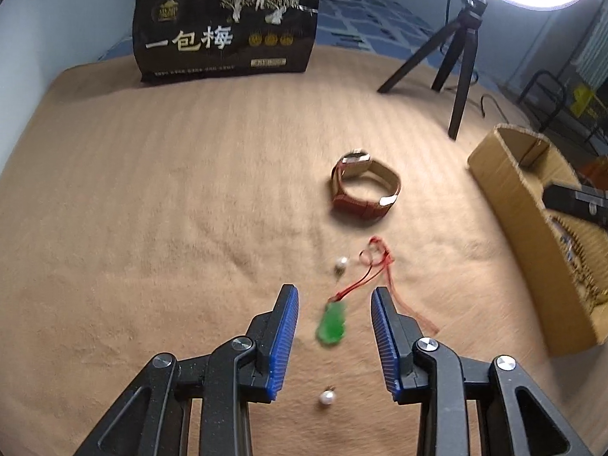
Please identify which of the green pendant and the black snack bag is nearest the camera.
[a] the black snack bag [b] the green pendant
=> b
How wide is the green pendant, so I know how far to open the claw? Answer in mm.
=> 17 mm.
Can you estimate how far the box near (x=545, y=221) is from the black snack bag near (x=228, y=21)?
[a] 398 mm [b] 1241 mm [c] 703 mm [d] 225 mm
=> a
what is distance between the green pendant near (x=332, y=326) and the black tripod near (x=464, y=75)
[a] 329 mm [b] 632 mm
=> a
Of the two, the box and the black tripod, which is closest to the camera?
[a] the box [b] the black tripod
=> a
